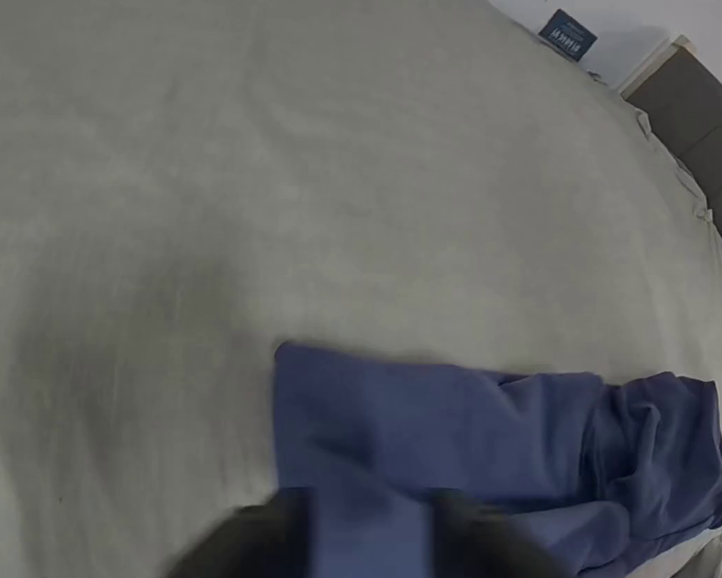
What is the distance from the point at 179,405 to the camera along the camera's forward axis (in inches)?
6.14

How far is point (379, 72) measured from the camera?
0.357 meters

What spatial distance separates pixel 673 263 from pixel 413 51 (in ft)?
1.621

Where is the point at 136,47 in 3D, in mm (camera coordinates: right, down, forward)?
(-178, -195, 244)

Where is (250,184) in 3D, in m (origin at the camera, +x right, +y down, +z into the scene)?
(-0.066, -0.063, 0.228)

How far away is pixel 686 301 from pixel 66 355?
697 millimetres

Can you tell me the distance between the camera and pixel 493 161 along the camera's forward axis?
364mm

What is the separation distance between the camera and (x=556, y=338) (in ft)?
0.936

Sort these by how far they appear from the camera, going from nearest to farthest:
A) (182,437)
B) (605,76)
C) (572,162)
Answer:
(182,437) < (572,162) < (605,76)

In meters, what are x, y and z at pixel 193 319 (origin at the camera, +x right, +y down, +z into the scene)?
(-0.080, 0.013, 0.177)

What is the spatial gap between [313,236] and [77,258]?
0.131 m

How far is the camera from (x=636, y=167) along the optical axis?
0.618 m

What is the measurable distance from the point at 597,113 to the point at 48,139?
0.882 m

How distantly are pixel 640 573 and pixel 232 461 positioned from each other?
0.364 m

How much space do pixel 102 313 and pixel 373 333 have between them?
140 mm

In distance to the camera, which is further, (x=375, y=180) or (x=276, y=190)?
(x=375, y=180)

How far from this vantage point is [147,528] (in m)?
0.125

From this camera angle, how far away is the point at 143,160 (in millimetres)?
204

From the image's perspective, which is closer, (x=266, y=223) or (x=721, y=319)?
(x=266, y=223)

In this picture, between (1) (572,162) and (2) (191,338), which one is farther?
(1) (572,162)

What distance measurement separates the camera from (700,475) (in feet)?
0.723

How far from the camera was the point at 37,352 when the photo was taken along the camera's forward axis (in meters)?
0.136

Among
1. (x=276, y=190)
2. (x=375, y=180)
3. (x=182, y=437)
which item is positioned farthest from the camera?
(x=375, y=180)
